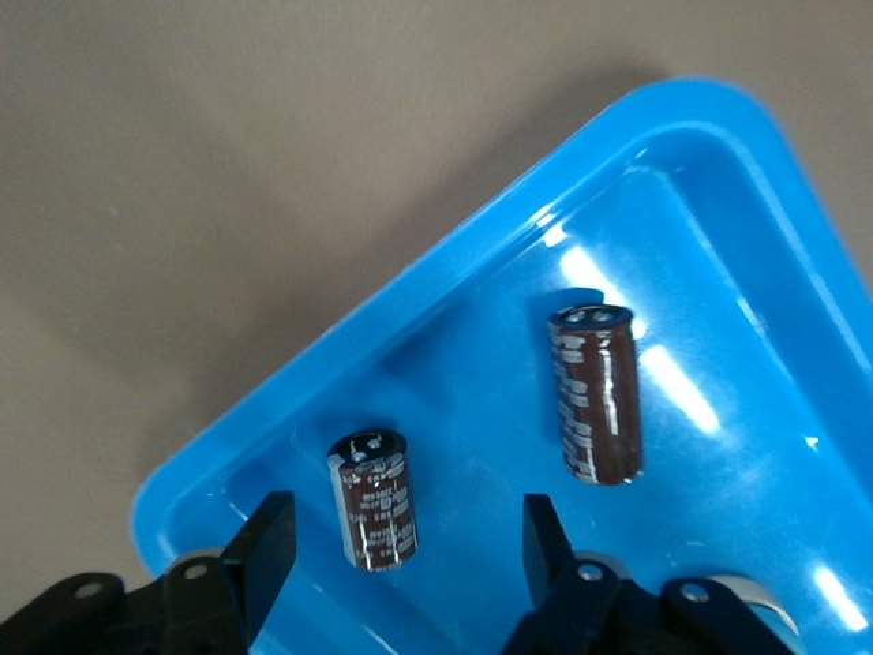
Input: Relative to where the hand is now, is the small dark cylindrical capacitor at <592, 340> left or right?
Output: The small dark cylindrical capacitor at <592, 340>? right.
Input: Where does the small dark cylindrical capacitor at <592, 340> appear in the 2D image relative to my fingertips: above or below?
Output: In the 2D image, the small dark cylindrical capacitor at <592, 340> is above the fingertips.
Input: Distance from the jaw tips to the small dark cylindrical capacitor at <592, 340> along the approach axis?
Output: I'd say 0.6 inches.
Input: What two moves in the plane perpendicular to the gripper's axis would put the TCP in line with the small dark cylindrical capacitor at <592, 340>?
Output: Go 2.4 inches right and 2.3 inches up.
